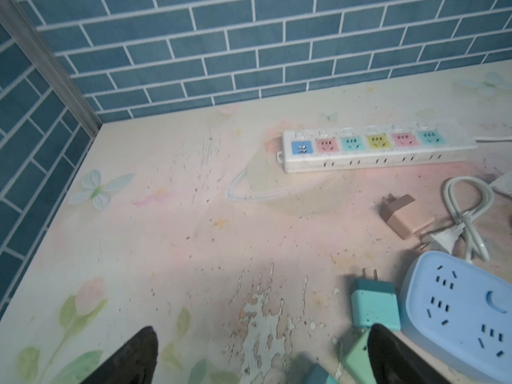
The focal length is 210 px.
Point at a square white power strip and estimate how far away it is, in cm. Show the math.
Pixel: (434, 141)
Opposite edges: (281, 152), (473, 139)
Size in pixels = sqrt((473 - 281)^2 + (152 - 139)^2) = 192 px
Real size ≈ 29.8 cm
Distance = focal length * real size / size in pixels = 210 * 29.8 / 192 = 32.6 cm
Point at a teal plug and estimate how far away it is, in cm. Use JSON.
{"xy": [374, 296], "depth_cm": 22.5}
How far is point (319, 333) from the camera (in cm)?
23.3
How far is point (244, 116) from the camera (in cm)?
48.2
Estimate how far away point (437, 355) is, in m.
0.21
